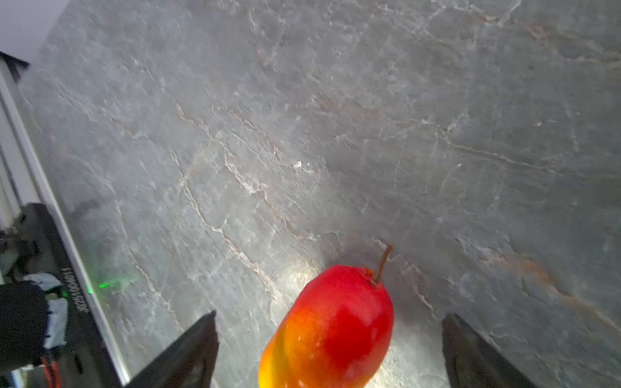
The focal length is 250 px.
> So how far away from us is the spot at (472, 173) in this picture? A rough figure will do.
12cm
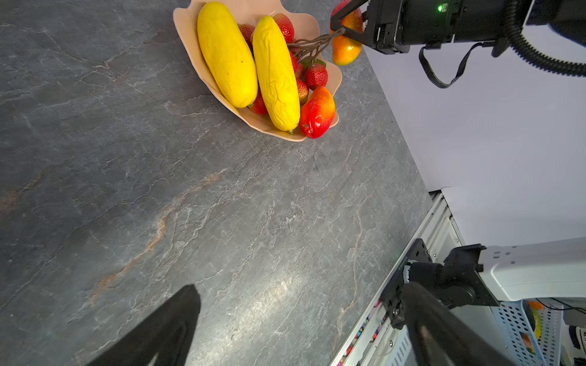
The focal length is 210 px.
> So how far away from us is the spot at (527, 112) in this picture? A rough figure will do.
45cm
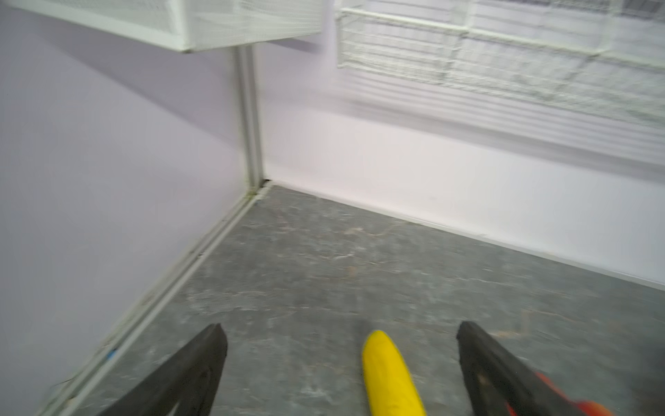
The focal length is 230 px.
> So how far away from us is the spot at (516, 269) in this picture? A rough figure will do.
42cm
